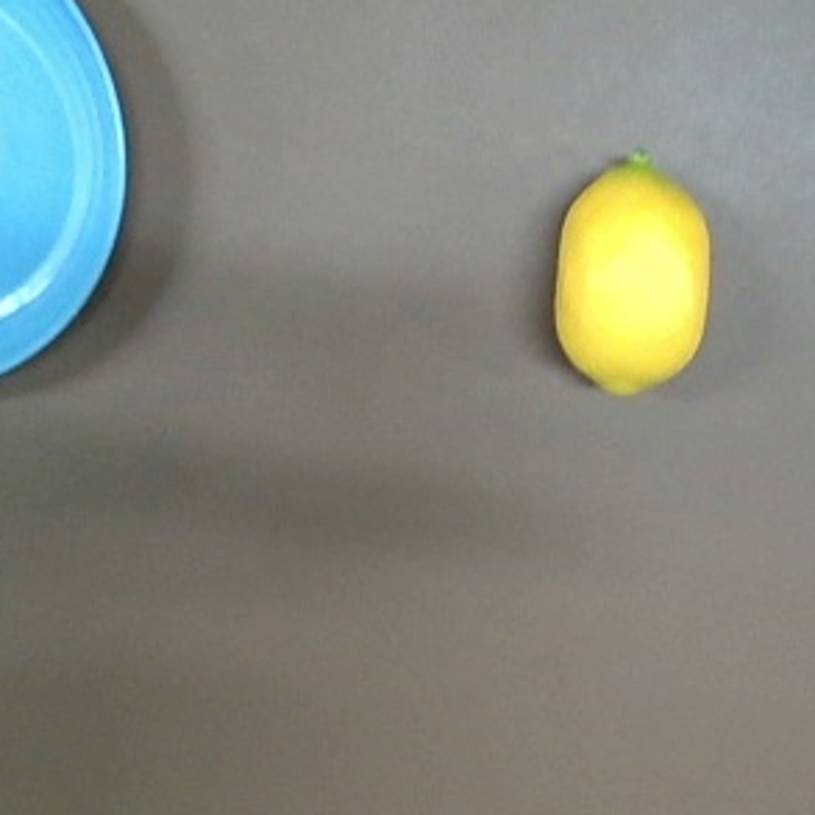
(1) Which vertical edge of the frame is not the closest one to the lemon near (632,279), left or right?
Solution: left
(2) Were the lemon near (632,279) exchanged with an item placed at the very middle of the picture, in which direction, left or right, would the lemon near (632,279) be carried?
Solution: left
